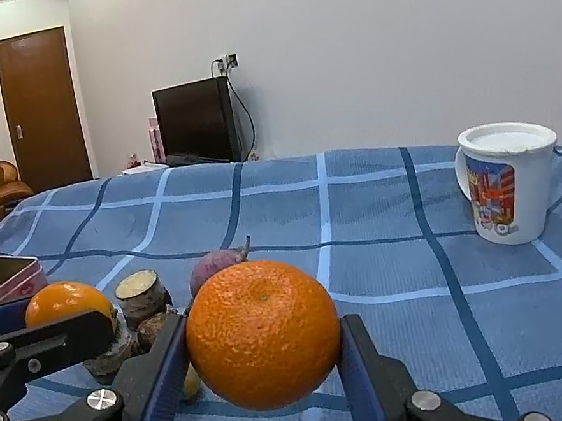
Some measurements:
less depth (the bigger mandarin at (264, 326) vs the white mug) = the bigger mandarin
